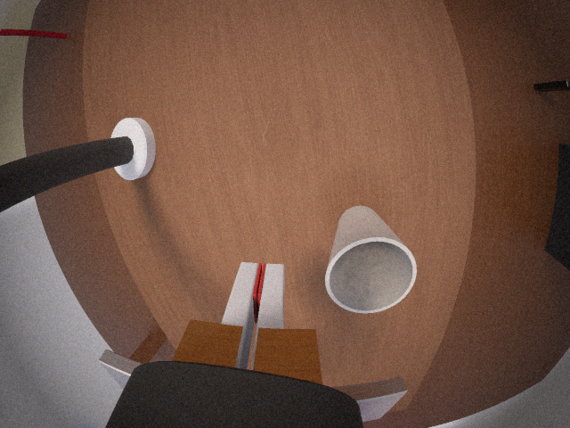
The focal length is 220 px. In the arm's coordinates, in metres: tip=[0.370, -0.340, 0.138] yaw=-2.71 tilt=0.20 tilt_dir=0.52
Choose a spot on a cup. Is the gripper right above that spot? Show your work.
Cup: at (368, 264)
Going straight down, the gripper lands at: (300, 200)
Error right in the picture ≈ 0.078 m
Error up in the picture ≈ -0.046 m
Picture right, in the arm's axes = (cos(yaw), sin(yaw)) = (cos(-2.71), sin(-2.71)) = (-0.908, -0.418)
Picture up, in the arm's axes = (-sin(yaw), cos(yaw)) = (0.418, -0.908)
Move = error right × picture right + error up × picture up = 0.078 × (-0.908, -0.418) + (-0.046) × (0.418, -0.908) = (-0.090, 0.009) m
Target = tip + move = (0.370, -0.340) + (-0.090, 0.009) = (0.280, -0.331) m
Length of the move = √((-0.090)² + 0.009²) = 0.090 m
Lined up (within 0.02 m)? 0.090 ≥ 0.02, so no
